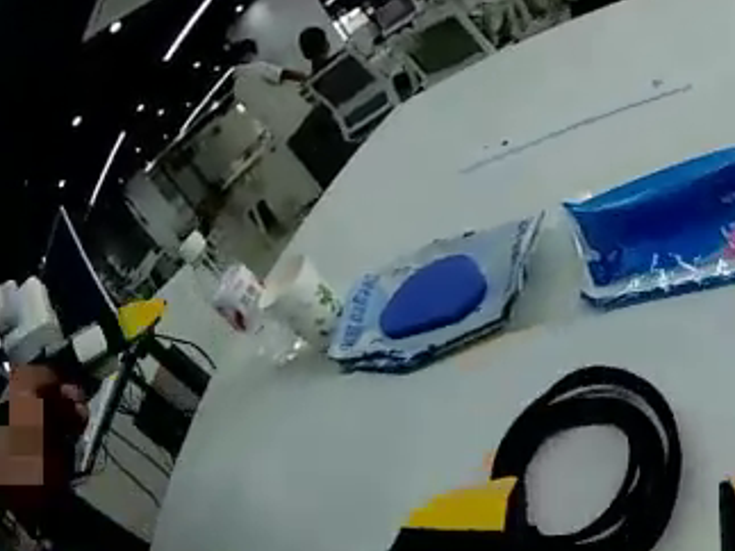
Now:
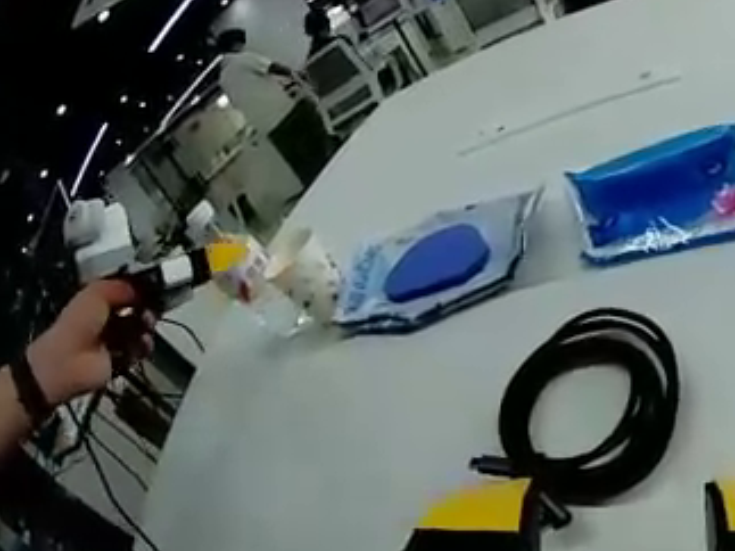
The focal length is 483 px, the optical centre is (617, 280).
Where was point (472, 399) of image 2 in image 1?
[466, 445]
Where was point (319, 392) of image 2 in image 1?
[317, 430]
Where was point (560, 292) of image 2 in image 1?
[558, 337]
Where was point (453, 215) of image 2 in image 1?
[451, 243]
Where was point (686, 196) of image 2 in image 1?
[697, 228]
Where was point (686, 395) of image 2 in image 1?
[689, 464]
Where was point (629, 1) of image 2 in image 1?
[640, 1]
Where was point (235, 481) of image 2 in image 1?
[238, 515]
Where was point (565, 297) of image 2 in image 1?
[562, 344]
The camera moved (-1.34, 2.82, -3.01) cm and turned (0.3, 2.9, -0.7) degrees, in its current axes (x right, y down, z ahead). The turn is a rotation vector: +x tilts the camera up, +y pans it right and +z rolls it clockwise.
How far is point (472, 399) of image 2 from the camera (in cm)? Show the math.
In image 1: (466, 445)
Lens distortion: too large to triangulate
Depth ≈ 29.0 cm
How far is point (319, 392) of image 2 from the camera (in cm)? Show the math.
In image 1: (317, 430)
Lens distortion: too large to triangulate
Depth ≈ 35.4 cm
